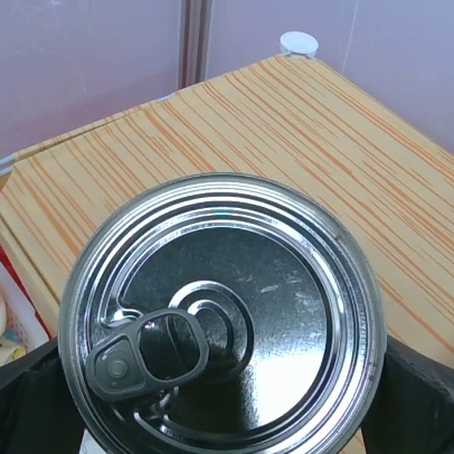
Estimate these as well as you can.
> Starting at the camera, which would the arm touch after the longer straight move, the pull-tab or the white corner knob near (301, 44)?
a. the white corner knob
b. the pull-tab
a
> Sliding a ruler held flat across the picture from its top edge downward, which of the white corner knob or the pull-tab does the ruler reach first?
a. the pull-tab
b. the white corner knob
b
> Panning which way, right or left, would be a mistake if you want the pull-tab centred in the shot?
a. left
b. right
b
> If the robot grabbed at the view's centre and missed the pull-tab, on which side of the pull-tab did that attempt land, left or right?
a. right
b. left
a
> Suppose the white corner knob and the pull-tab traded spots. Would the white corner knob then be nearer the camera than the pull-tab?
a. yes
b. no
a
